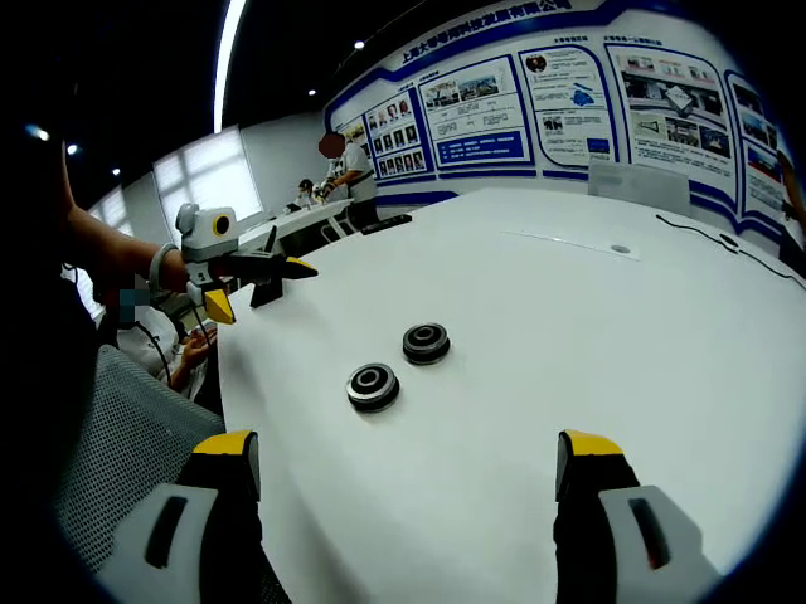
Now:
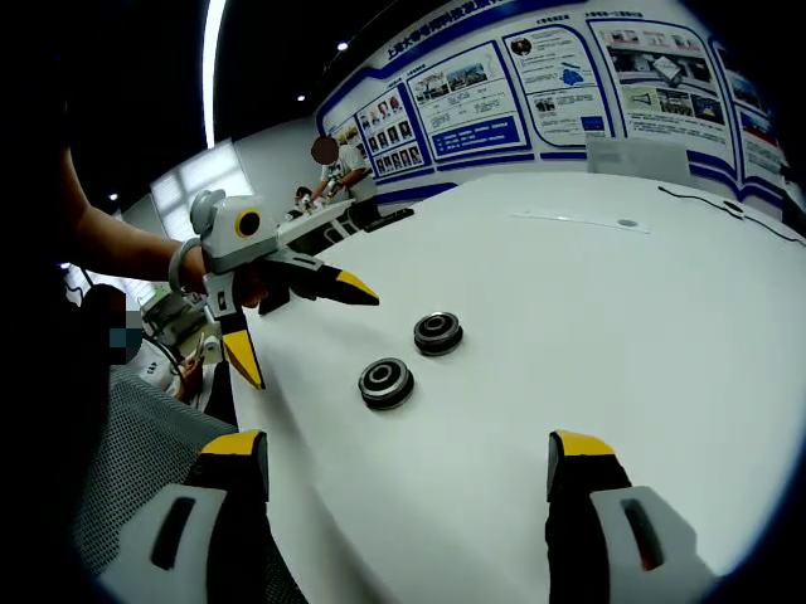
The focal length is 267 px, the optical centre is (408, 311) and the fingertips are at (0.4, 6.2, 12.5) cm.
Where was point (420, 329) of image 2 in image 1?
[409, 337]
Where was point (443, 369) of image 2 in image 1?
[431, 378]
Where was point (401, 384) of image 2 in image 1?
[387, 389]
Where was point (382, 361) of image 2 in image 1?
[369, 366]
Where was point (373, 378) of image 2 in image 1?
[360, 381]
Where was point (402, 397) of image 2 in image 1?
[388, 401]
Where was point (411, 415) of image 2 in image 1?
[398, 421]
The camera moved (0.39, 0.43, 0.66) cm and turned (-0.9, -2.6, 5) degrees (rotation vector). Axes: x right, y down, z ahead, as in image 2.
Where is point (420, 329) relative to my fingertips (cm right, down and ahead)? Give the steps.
Same point in image 1: (409, 337)
Lens distortion: small
Corrected for the turn = (409, 337) rotated by (0.9, 2.6, -5) degrees = (423, 332)
Parallax in x = 423 - 420 = 3 px, too small to triangulate
Estimated depth ≈ 23.8 cm
Right of the camera = (x - centre x) * depth / focal length = (420 - 408) * 23.8 / 267 = 1.1 cm
Down from the camera = (y - centre y) * depth / focal length = (329 - 311) * 23.8 / 267 = 1.6 cm
Offset = (right, down, depth) - fingertips = (1.1, 1.6, 23.8) - (0.4, 6.2, 12.5) = (0.7, -4.6, 11.3) cm
Would closing now pinch that exact spot? no
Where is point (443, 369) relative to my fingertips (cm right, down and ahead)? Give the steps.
Same point in image 1: (431, 378)
Lens distortion: small
Corrected for the turn = (431, 378) rotated by (0.9, 2.6, -5) degrees = (449, 371)
Parallax in x = 449 - 443 = 6 px, too small to triangulate
Estimated depth ≈ 21.2 cm
Right of the camera ≈ 2.9 cm
Down from the camera ≈ 4.7 cm
Offset = (right, down, depth) - fingertips = (2.9, 4.7, 21.2) - (0.4, 6.2, 12.5) = (2.5, -1.5, 8.7) cm
Would closing now pinch that exact spot? no
